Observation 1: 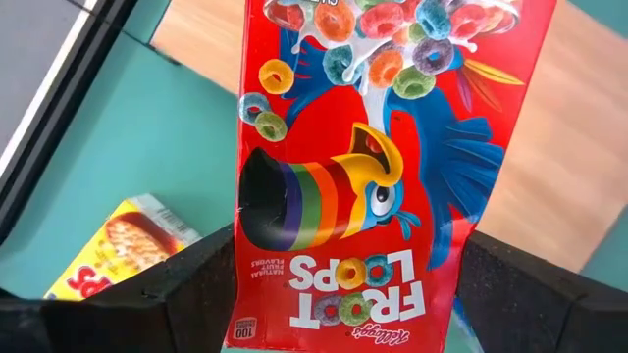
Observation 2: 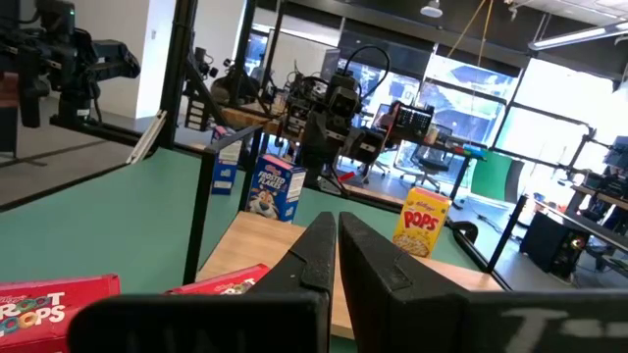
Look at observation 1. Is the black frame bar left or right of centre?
Left

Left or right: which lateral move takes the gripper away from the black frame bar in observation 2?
Right

